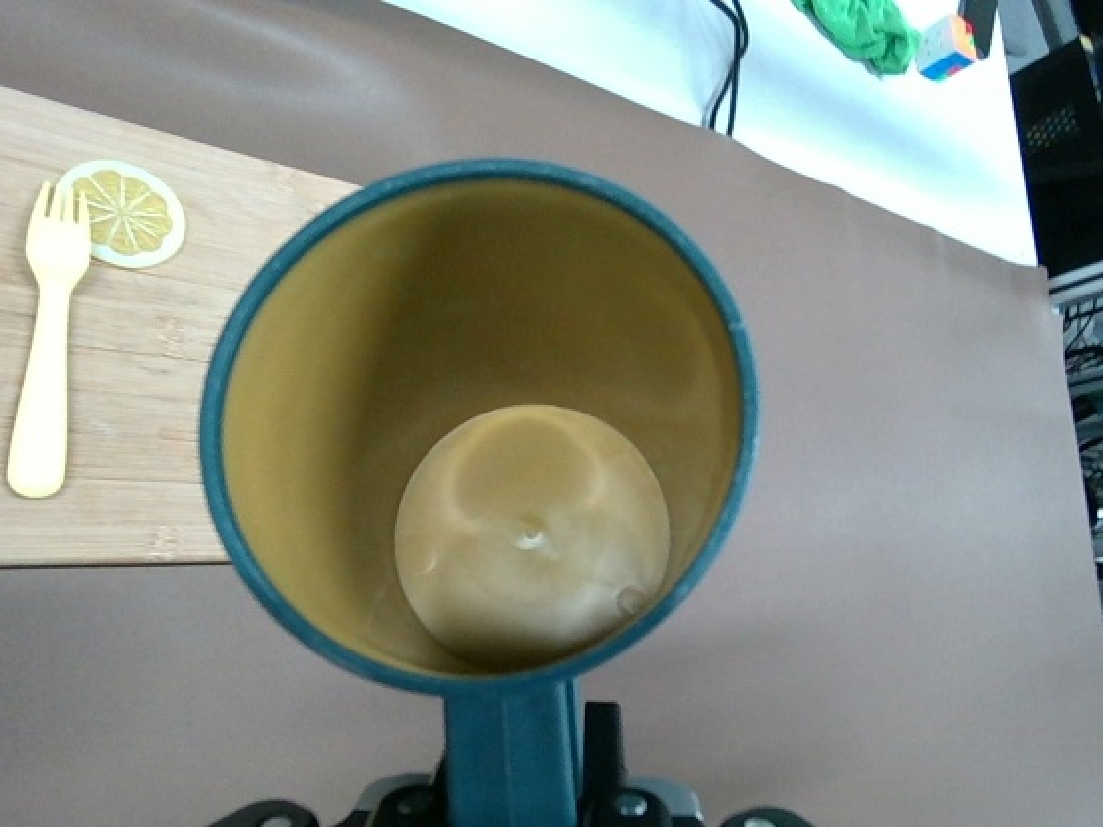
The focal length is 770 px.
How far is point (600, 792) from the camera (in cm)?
12.4
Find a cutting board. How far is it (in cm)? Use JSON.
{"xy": [129, 506], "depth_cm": 38.8}
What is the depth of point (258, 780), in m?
0.42
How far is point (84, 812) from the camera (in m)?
0.37
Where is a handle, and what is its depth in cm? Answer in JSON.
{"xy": [40, 427], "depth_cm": 36.4}
